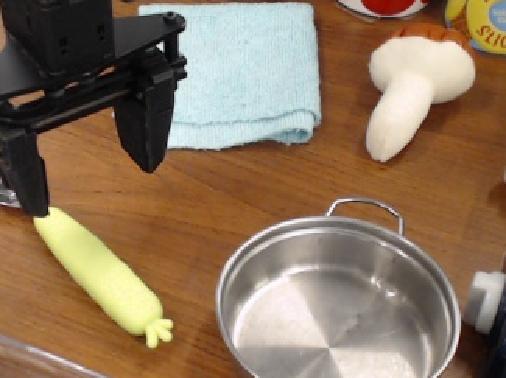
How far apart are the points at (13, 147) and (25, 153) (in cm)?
0.7
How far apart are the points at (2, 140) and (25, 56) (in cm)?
3.6
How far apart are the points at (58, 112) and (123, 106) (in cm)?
4.4
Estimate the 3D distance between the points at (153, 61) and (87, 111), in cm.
3.4
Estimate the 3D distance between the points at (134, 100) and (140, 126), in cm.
1.2
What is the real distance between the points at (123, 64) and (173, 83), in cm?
2.4
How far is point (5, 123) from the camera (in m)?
0.363
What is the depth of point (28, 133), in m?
0.365
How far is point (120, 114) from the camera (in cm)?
42.2
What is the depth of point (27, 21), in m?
0.359
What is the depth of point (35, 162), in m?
0.375
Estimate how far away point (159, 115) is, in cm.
39.8
